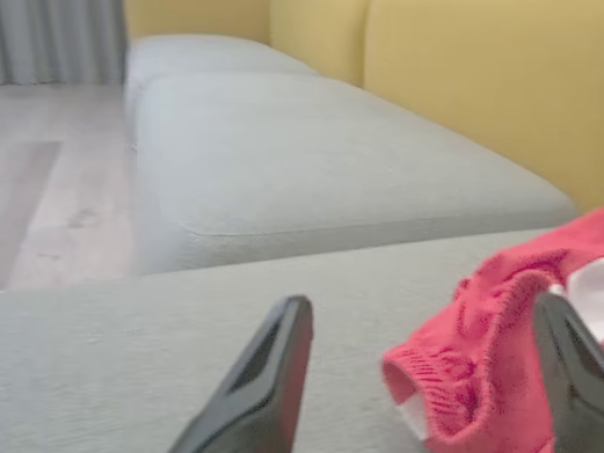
Input: I'd like the distance from the camera to the surface at (24, 182).
[A] 6 feet
[B] 3 feet
Output: [A] 6 feet
Input: Distance of the surface at (304, 57) from the lens?
[A] 7 feet
[B] 5 feet
Output: [A] 7 feet
Input: Less than 7 feet between the lens and the surface at (356, 121)?
[A] Yes
[B] No
Output: [A] Yes
